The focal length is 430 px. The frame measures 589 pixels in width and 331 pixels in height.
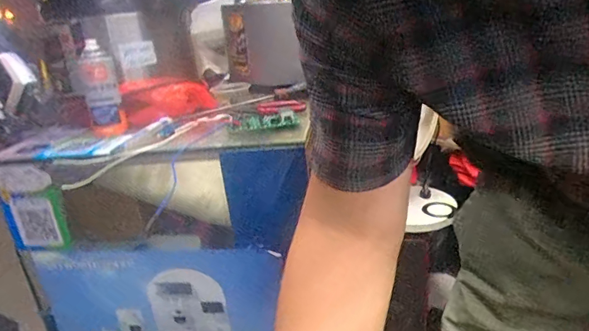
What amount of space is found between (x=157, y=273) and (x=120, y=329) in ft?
0.55

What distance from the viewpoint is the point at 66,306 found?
0.75 m

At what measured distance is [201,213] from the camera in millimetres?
724

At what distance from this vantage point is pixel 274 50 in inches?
39.87

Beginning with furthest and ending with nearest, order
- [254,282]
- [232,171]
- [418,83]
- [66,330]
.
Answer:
[66,330], [254,282], [232,171], [418,83]

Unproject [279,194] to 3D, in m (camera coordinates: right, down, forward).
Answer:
(-0.023, 0.043, 0.642)

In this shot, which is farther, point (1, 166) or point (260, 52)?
point (260, 52)

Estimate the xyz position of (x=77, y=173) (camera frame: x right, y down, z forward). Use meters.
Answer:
(-0.310, 0.012, 0.609)

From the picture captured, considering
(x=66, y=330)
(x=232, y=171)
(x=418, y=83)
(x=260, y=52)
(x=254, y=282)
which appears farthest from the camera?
(x=260, y=52)

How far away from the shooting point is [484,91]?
0.963ft

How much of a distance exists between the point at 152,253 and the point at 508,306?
54.0cm

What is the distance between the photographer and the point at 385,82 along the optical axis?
0.31 m

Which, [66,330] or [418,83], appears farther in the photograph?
[66,330]

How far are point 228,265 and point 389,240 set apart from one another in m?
0.38

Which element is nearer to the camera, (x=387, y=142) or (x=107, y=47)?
(x=387, y=142)

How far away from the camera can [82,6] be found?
0.75 m

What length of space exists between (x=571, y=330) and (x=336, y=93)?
1.291 feet

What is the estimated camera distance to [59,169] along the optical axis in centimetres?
61.2

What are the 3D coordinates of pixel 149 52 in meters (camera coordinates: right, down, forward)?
(-0.272, -0.213, 0.798)

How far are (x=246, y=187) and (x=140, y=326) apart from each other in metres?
0.36

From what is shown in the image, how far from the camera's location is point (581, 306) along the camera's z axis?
467mm

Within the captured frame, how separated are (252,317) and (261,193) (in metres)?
0.24

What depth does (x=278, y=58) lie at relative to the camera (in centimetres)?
102.4
